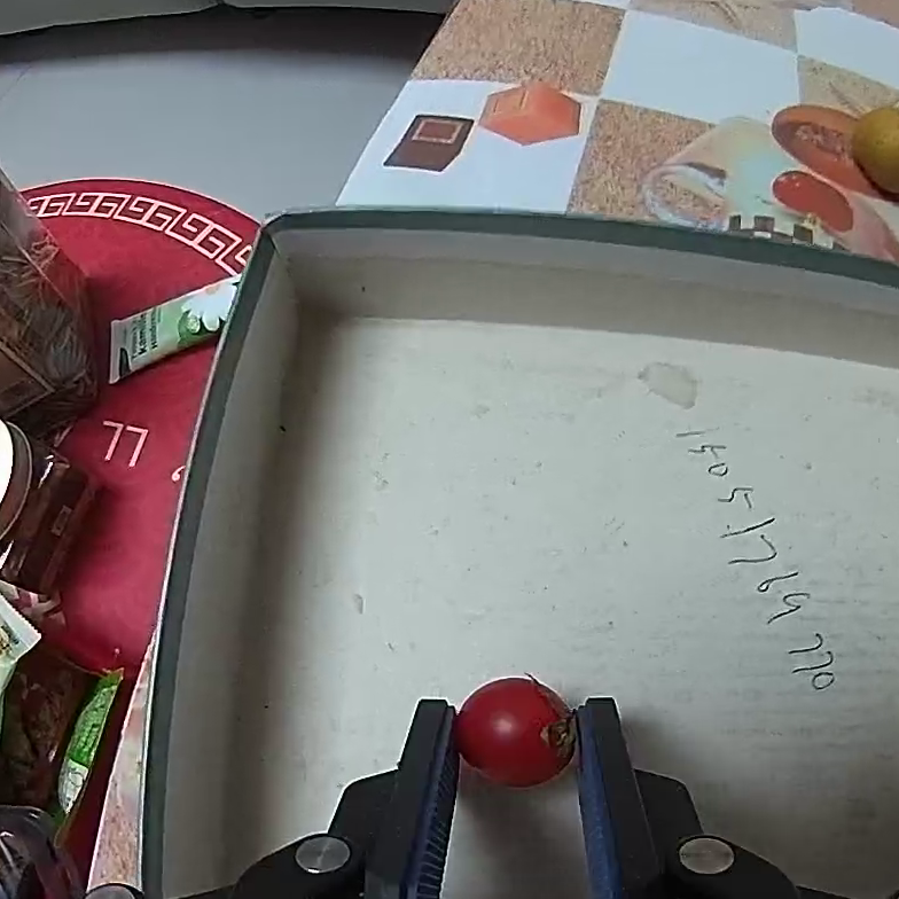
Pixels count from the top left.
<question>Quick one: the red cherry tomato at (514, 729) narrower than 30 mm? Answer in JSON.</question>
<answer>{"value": true}</answer>
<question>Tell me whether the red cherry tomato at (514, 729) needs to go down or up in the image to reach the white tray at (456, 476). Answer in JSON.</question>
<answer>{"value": "up"}</answer>
